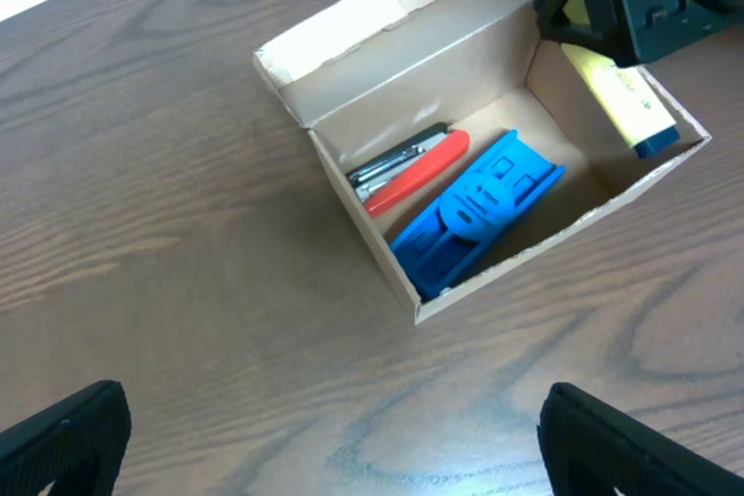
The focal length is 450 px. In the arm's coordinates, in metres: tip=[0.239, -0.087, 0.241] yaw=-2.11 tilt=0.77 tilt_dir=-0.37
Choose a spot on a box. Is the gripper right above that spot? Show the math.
Box: at (391, 66)
Spot straight below the gripper: (380, 394)
Offset right in the image ~ 0.018 m
Offset up in the image ~ 0.218 m
Image right, in the arm's axes = (cos(yaw), sin(yaw)) = (cos(-2.11), sin(-2.11)) = (-0.513, -0.858)
Image up, in the arm's axes = (-sin(yaw), cos(yaw)) = (0.858, -0.513)
Move = offset right * image right + offset up * image up = 0.018 * (-0.513, -0.858) + 0.218 * (0.858, -0.513) = (0.178, -0.127) m
Goal = tip + move = (0.239, -0.087) + (0.178, -0.127) = (0.417, -0.214) m
Length of the move = sqrt(0.178**2 + (-0.127)**2) = 0.219 m
Lined up (within 0.02 m)? 0.219 >= 0.02, so no
